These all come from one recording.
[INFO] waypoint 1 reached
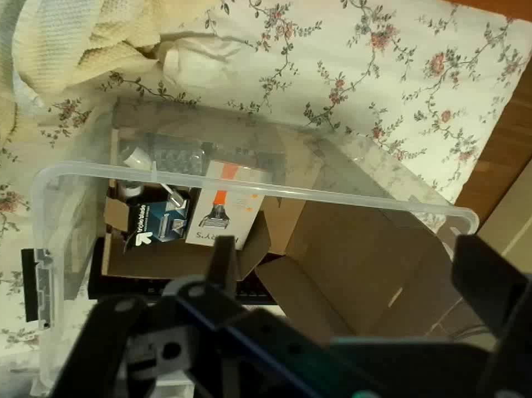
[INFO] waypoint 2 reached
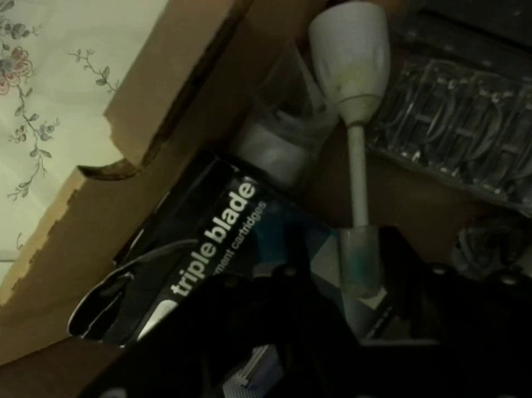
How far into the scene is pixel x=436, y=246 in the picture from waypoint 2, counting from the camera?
The depth of pixel x=436, y=246 in the picture from waypoint 2 is 0.188 m.

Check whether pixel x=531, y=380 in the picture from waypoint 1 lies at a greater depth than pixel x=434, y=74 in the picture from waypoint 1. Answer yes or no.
no

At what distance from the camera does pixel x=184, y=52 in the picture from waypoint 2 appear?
Pixel x=184, y=52 in the picture from waypoint 2 has a depth from the camera of 0.114 m.

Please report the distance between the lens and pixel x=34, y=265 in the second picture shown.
The z-distance from the camera to pixel x=34, y=265 in the second picture shown is 0.142 m.

